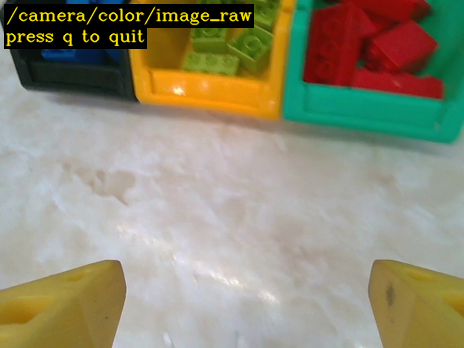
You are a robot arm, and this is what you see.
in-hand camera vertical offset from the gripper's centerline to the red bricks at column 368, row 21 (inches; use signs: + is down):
-2.3
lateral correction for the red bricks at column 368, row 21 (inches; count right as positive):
+3.9
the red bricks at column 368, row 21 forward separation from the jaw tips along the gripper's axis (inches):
8.2
